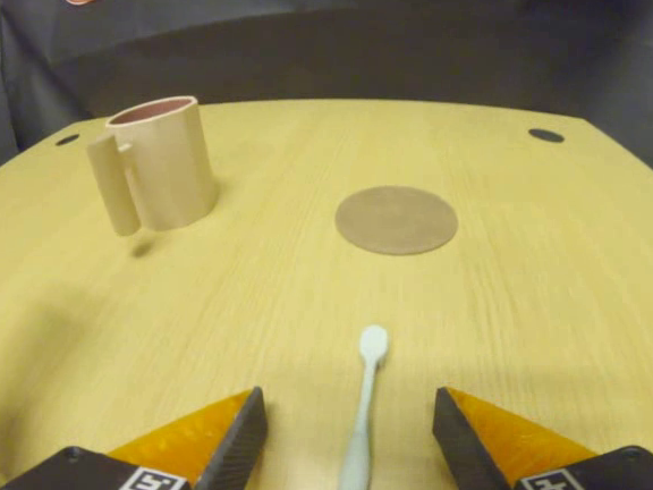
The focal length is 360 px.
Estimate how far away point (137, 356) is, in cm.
16.3
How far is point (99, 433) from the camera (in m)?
0.12
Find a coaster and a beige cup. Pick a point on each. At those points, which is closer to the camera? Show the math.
Coaster: pixel (392, 219), depth ≈ 26.6 cm
Beige cup: pixel (146, 153), depth ≈ 22.3 cm
Comparison: 22.3 < 26.6
Closer: beige cup
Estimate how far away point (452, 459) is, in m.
0.11
